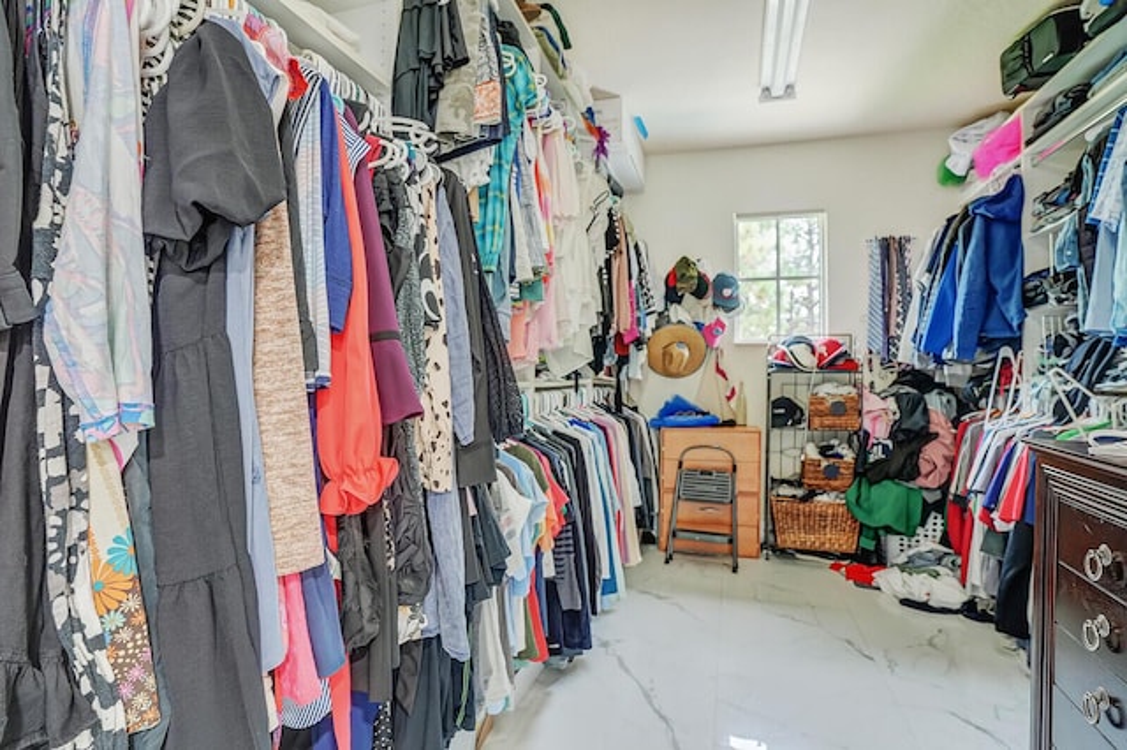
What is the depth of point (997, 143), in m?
3.076
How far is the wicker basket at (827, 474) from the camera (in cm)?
366.6
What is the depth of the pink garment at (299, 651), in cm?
78.2
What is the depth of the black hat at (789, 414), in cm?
383.0
